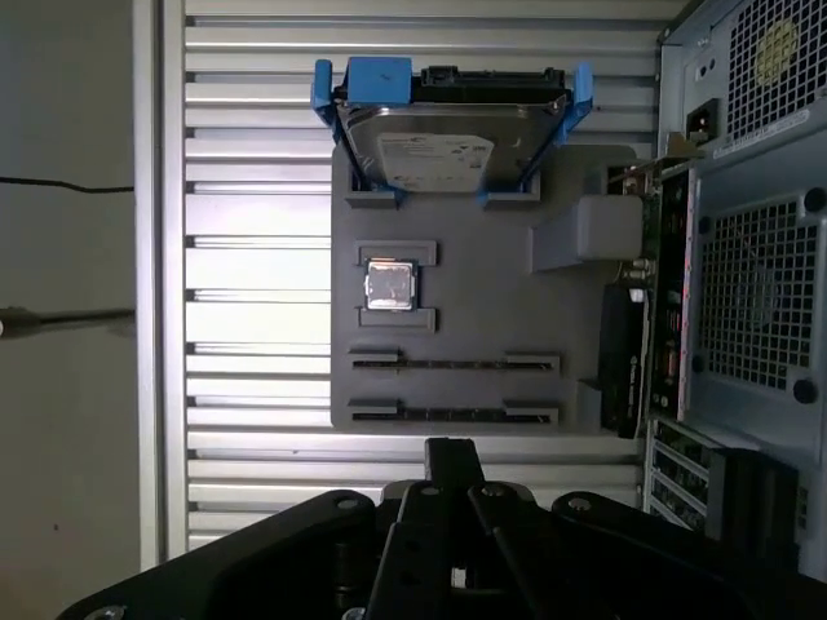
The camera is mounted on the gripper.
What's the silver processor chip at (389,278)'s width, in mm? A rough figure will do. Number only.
35
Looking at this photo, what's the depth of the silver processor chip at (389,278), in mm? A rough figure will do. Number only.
352
